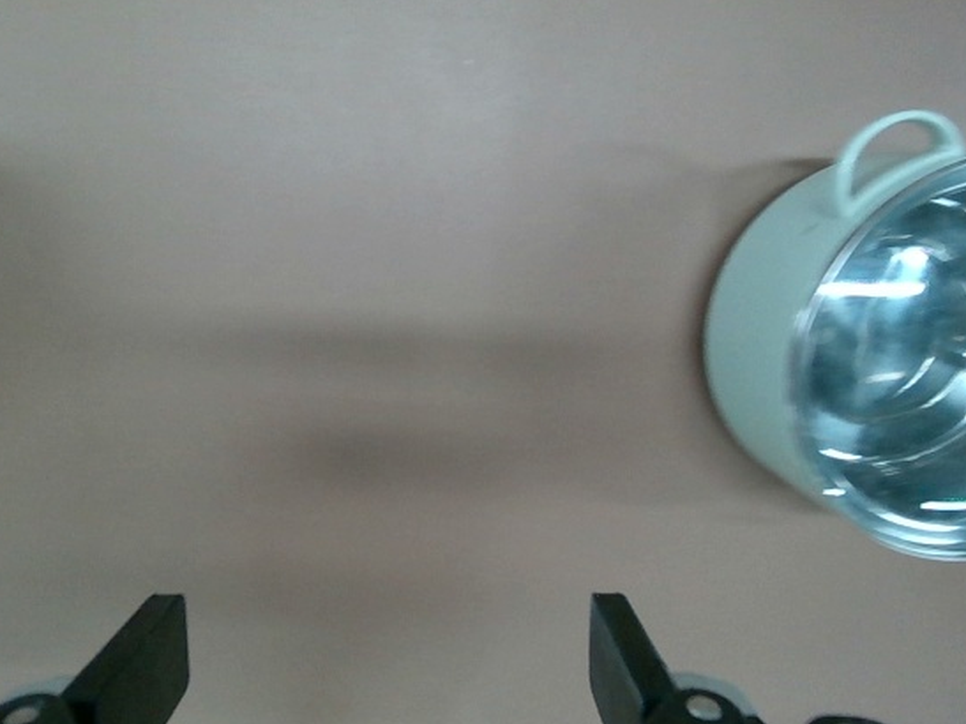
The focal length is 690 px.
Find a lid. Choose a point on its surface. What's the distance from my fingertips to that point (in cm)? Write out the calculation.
Where the fingertips would meet: pixel (389, 609), depth ≈ 16.4 cm
Lid: pixel (892, 350), depth ≈ 48.5 cm
Ahead = object depth - fingertip depth = 48.5 - 16.4 = 32.1 cm
Right of the fingertips ≈ 33.9 cm
Down from the fingertips ≈ -6.2 cm
Distance = √(ahead² + right² + down²) = √(32.1² + 33.9² + (-6.2)²) = 47.1 cm
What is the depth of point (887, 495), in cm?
44.6
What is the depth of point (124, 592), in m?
0.540
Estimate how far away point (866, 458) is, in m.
0.486
